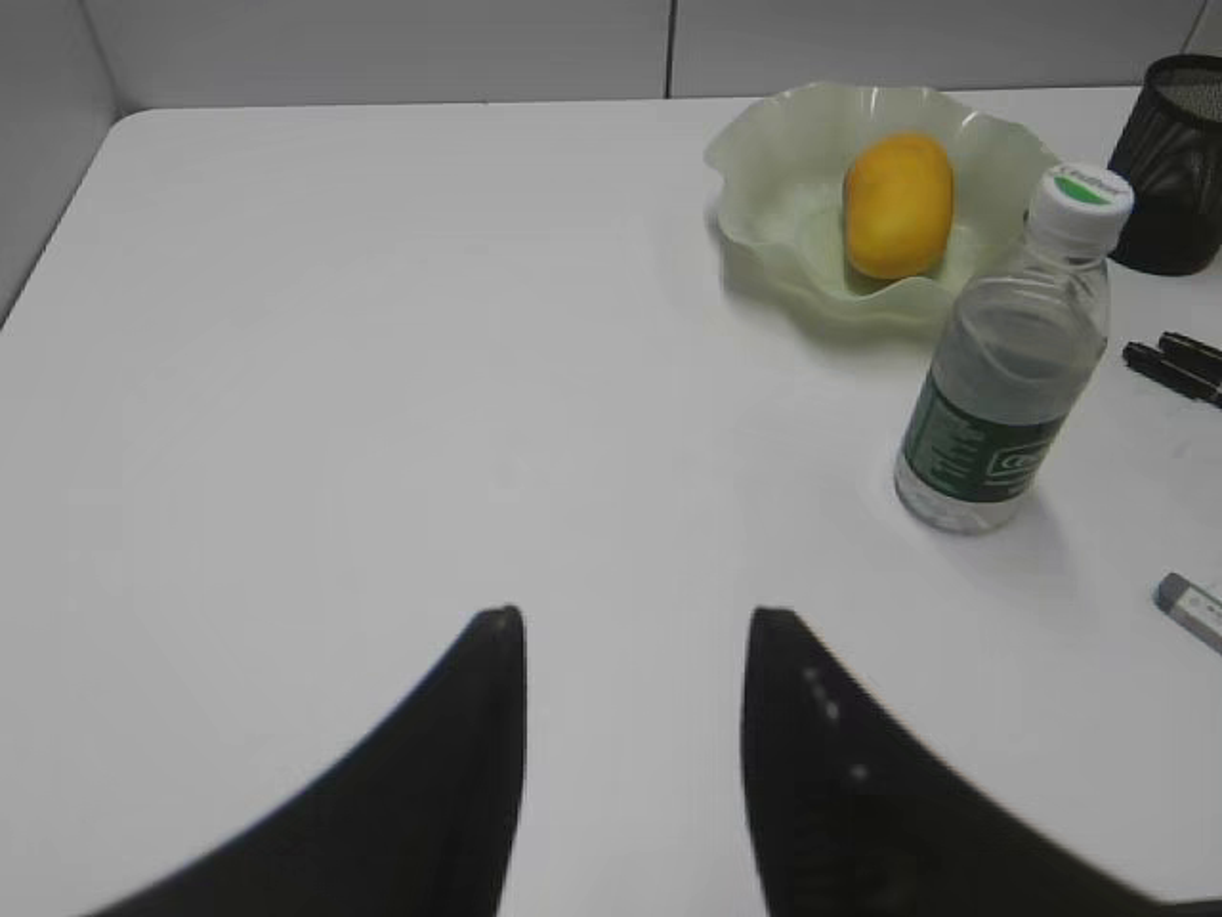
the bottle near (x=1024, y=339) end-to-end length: 167 millimetres
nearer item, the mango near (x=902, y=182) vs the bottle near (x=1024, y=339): the bottle
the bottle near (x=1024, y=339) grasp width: 56 millimetres
